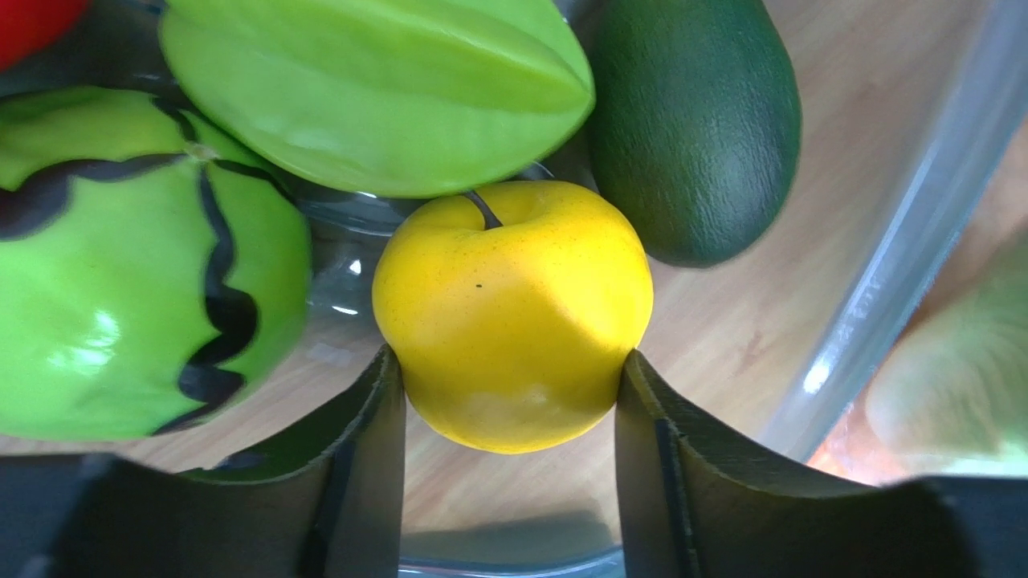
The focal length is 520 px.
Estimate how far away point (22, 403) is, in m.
0.101
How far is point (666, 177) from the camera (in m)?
0.137
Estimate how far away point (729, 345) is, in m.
0.225
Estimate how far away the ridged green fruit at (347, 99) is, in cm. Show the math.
Real span ≈ 8.7 cm
Edge pixels: (192, 99), (594, 99)
Span in the image = 594 − 192 = 402 px
Depth = focal length × real span / span in the image = 520 × 8.7 / 402 = 11.3 cm
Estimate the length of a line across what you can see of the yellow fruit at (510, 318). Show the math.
Real span ≈ 6.7 cm
Edge pixels: (395, 352), (651, 278)
Span in the image = √((651 − 395)² + (352 − 278)²) = 266 px
